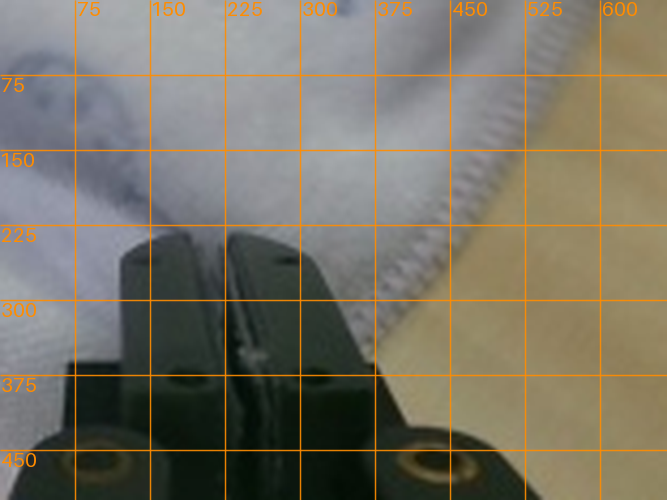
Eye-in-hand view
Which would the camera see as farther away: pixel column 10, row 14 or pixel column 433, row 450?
pixel column 10, row 14
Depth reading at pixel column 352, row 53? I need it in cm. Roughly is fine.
13
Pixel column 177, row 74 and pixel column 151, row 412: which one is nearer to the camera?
pixel column 151, row 412
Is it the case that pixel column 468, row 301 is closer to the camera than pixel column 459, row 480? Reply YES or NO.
NO
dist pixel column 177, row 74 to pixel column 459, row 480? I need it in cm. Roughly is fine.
7
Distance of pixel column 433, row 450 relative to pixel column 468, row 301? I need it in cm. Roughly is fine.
5
